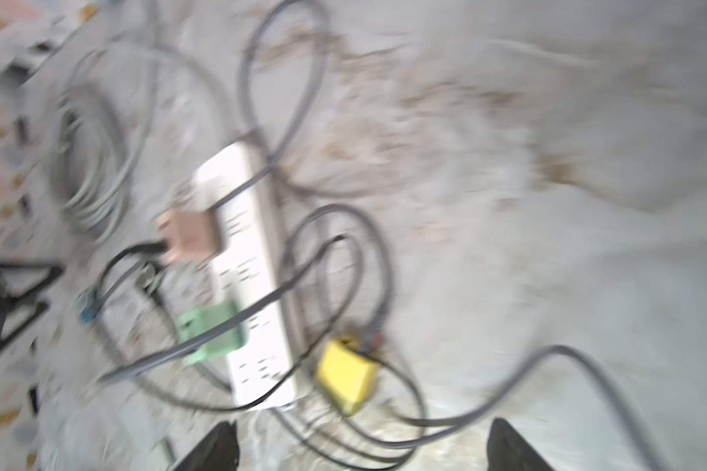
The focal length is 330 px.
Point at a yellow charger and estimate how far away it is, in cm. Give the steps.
Position in the image: (347, 371)
Endpoints: (325, 348), (367, 397)
Apparent size = sqrt((367 - 325)^2 + (397 - 348)^2) = 65 px
Real size: about 4.8 cm
Distance = focal length * real size / apparent size = 330 * 4.8 / 65 = 24.4 cm
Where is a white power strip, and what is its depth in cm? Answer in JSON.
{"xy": [242, 269], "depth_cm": 30.7}
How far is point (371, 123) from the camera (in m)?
0.276
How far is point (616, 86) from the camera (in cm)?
19.8
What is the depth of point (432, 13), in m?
0.252
